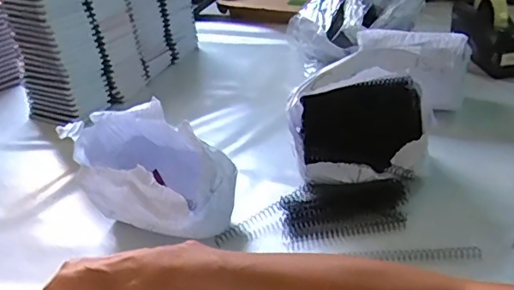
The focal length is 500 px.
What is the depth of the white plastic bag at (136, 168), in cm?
63.7
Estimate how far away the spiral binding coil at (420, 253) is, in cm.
57.2
